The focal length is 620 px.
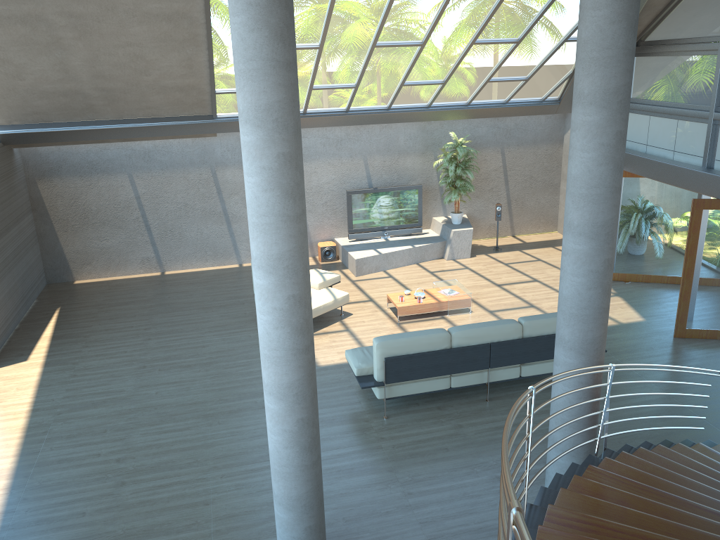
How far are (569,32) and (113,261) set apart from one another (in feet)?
29.7

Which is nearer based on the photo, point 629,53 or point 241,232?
point 629,53

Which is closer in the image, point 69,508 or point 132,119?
point 69,508

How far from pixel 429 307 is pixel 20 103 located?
270 inches

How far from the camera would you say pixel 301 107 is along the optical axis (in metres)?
10.7

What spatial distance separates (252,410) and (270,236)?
12.7 ft

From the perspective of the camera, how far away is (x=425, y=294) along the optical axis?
9992 mm

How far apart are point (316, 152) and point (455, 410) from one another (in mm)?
6853

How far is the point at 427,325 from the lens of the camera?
9415 millimetres

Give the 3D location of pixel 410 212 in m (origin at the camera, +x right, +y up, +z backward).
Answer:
(1.05, 1.18, -12.79)

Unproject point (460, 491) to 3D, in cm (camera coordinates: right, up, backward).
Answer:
(93, -205, -578)

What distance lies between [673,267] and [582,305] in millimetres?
7067

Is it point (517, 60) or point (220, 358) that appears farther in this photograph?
point (517, 60)

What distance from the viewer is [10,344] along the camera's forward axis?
928 cm

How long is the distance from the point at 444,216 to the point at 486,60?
4108mm

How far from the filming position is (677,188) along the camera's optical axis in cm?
1029

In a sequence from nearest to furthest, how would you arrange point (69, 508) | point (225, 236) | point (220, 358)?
point (69, 508) < point (220, 358) < point (225, 236)

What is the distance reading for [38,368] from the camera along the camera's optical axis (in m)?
8.47

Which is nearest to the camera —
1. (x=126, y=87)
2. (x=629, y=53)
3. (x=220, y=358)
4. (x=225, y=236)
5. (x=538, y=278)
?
(x=629, y=53)

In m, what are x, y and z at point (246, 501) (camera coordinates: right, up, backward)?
(-1.05, -2.13, -5.74)

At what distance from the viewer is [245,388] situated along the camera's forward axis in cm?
777

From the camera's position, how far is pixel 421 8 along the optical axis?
8220 millimetres

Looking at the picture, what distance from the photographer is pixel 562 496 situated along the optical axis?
377 centimetres
